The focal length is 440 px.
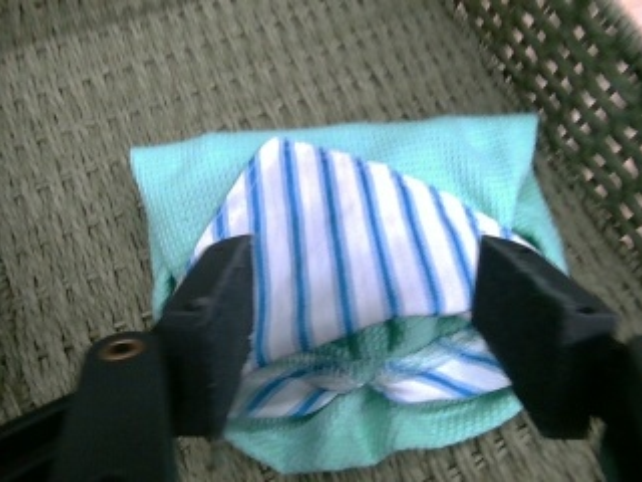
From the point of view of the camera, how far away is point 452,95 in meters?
0.219

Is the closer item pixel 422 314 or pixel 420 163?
pixel 422 314

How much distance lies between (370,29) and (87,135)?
0.154 m

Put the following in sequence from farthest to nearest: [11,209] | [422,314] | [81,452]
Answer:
[11,209] → [422,314] → [81,452]

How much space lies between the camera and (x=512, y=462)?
0.164 metres

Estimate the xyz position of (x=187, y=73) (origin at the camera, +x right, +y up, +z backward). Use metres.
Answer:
(-0.068, 0.085, -0.221)

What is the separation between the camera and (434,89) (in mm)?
220

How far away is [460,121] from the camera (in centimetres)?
18.1

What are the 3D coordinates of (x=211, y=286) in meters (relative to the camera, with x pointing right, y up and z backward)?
(-0.020, -0.008, -0.079)

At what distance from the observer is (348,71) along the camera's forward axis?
0.731 ft

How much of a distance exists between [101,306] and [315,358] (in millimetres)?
96

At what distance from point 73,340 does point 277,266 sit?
0.309ft

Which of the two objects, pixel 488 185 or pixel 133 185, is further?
pixel 133 185

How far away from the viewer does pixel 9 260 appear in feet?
0.609

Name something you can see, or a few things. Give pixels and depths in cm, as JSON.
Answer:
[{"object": "cloth", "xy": [354, 219], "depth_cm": 15.4}]

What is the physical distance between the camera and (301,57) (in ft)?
0.739

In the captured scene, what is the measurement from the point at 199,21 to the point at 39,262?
14.6 centimetres

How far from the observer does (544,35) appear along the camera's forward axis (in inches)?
7.35
